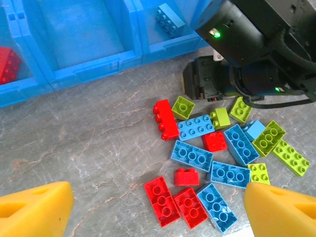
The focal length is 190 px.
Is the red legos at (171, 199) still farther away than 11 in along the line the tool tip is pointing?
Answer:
No.
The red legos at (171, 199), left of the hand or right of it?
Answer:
Right.
